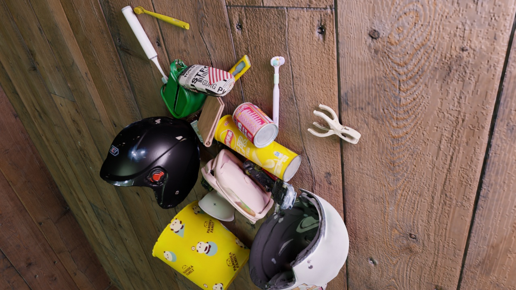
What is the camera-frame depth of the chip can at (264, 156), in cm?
87.2
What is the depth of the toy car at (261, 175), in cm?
92.6
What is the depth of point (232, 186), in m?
0.84
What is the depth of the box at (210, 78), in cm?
84.4
